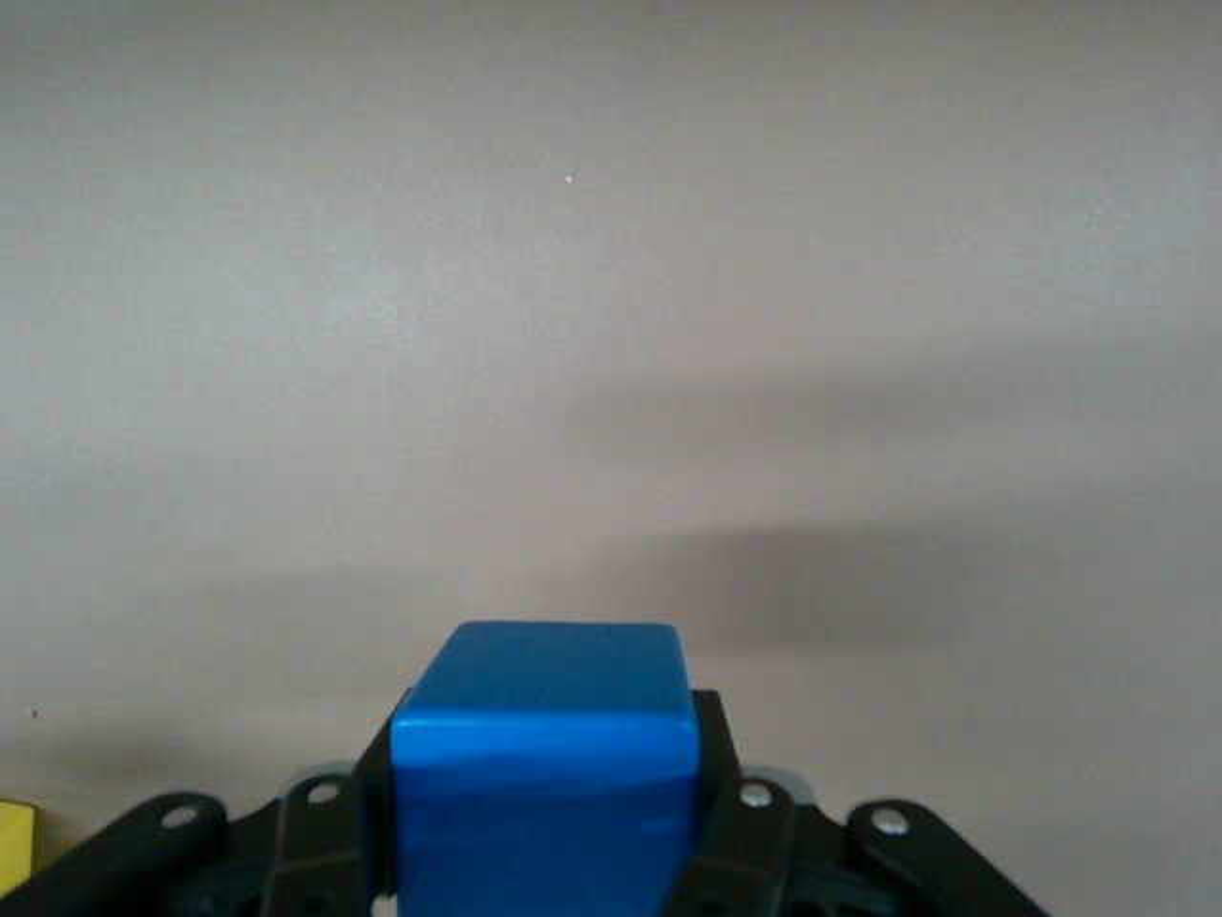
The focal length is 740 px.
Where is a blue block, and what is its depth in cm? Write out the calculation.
Location: (545, 740)
Edge pixels: (394, 769), (697, 769)
Size in the image = 697 - 394 = 303 px
Actual size ≈ 5.1 cm
Distance from the camera = focal length * actual size / size in the image = 740 * 5.1 / 303 = 12.5 cm
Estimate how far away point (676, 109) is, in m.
0.272
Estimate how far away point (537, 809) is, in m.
0.124
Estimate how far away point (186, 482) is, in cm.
30.5
